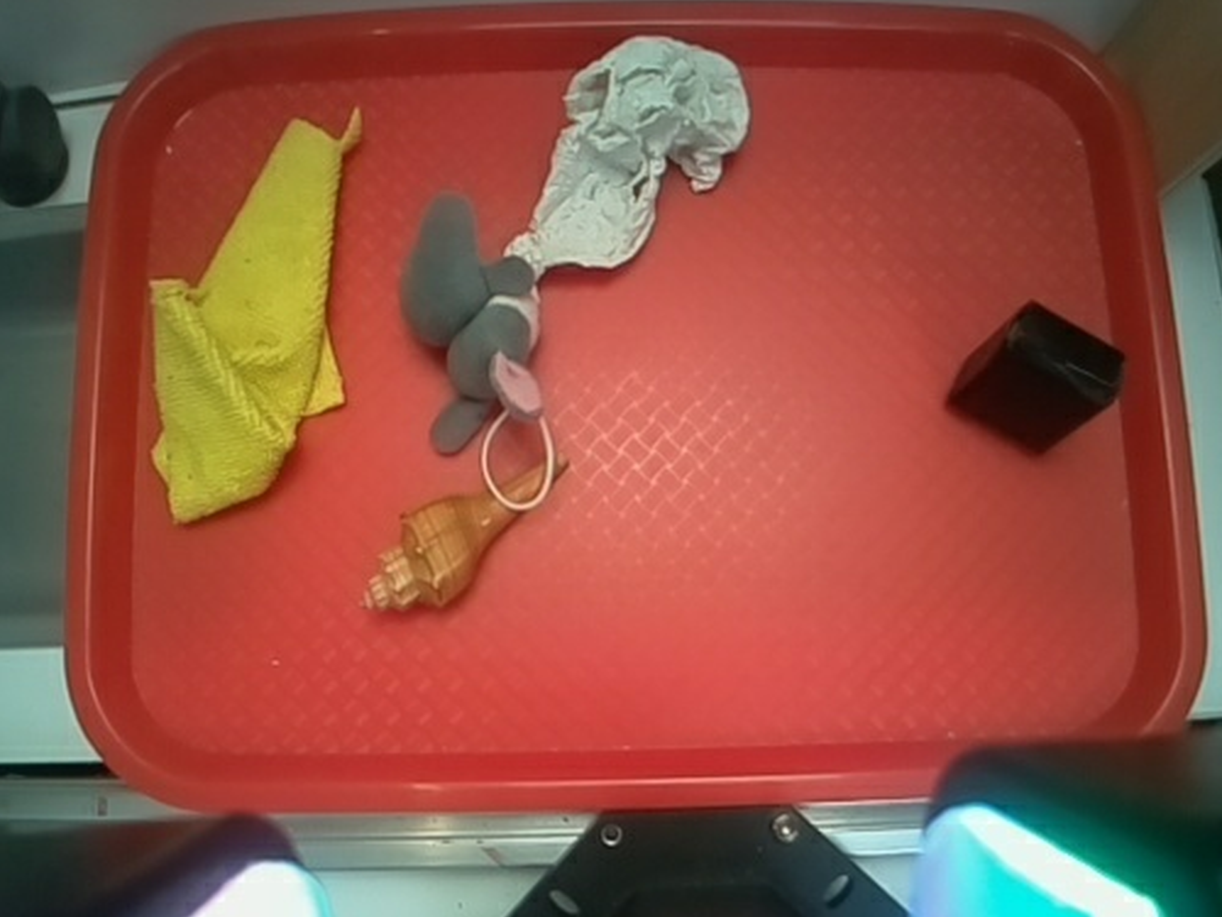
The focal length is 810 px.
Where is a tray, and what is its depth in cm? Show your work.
Pixel: (626, 717)
Endpoints: (76, 408), (1181, 408)
Span in pixels = 1181 − 76 = 1105 px
Actual span ≈ 42.4 cm
Depth = focal length × actual span ÷ span in pixels = 810 × 42.4 ÷ 1105 = 31.1 cm
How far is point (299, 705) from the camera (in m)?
0.299
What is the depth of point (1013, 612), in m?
0.305
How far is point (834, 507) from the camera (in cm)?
30.8
